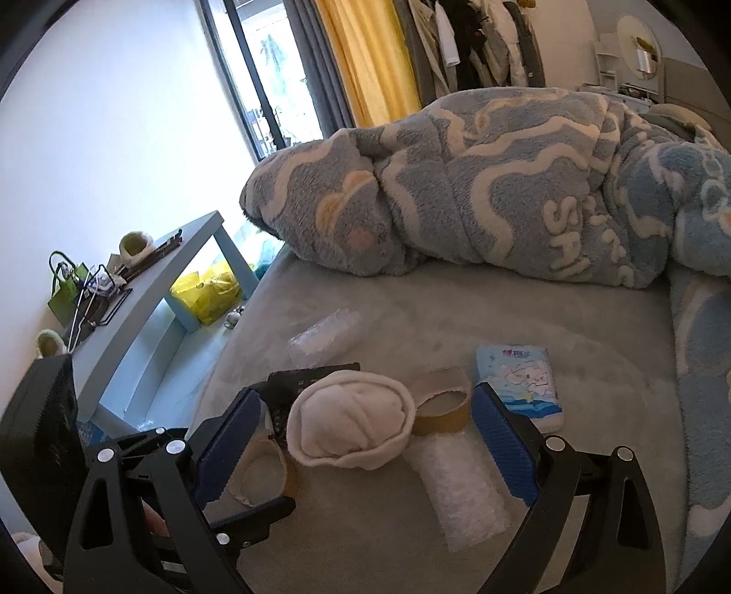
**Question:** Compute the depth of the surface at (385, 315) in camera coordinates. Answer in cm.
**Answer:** around 26.0 cm

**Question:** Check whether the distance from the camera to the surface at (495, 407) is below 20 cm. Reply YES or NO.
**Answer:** YES

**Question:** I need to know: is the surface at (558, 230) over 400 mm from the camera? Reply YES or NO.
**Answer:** NO

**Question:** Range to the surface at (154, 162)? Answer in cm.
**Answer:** around 96.4 cm

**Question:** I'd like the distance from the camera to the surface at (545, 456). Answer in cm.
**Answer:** around 6.3 cm

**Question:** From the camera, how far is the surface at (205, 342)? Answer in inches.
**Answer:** around 41.2 in

